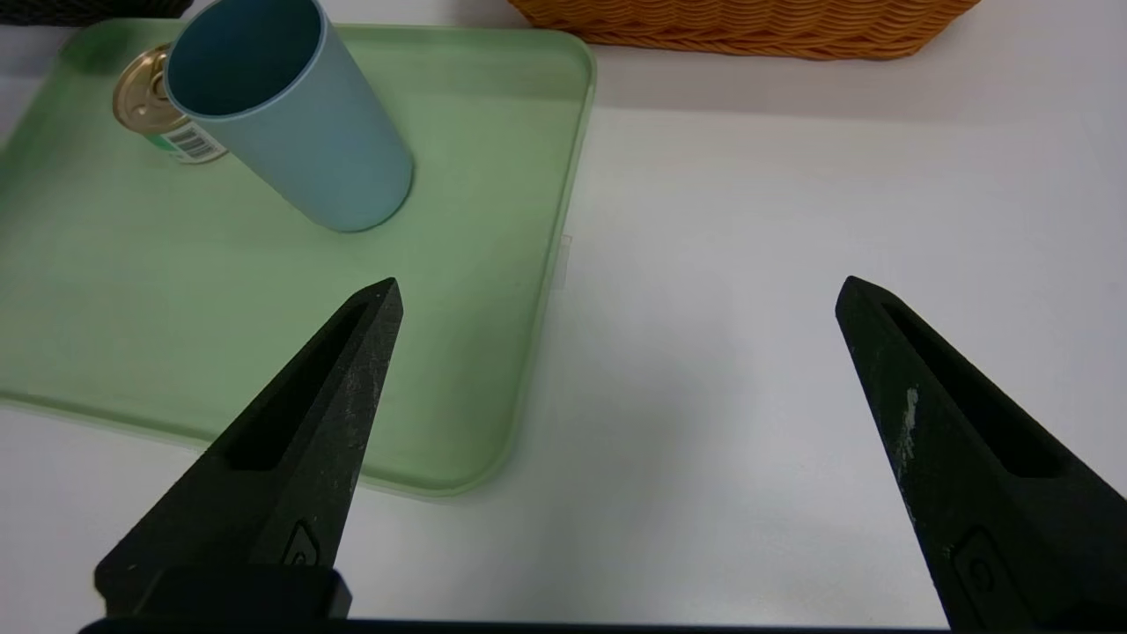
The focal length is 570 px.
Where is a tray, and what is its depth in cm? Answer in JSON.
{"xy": [475, 291], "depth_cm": 29.6}
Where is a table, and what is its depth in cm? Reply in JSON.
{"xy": [747, 291], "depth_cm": 27.5}
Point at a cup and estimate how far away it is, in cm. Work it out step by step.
Position in the image: (290, 132)
Edges: (250, 168), (347, 51)
Size in the image = √((347 - 250)² + (168 - 51)²) = 152 px
Actual size ≈ 6.7 cm
Distance = focal length × actual size / size in the image = 570 × 6.7 / 152 = 25.1 cm
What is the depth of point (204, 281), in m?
0.324
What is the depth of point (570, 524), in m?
0.251
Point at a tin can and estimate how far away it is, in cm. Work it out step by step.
Position in the image: (154, 106)
Edges: (132, 61), (185, 162)
Size in the image = √((185 - 132)² + (162 - 61)²) = 114 px
Actual size ≈ 6.8 cm
Distance = focal length × actual size / size in the image = 570 × 6.8 / 114 = 34.0 cm
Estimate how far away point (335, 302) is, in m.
0.306
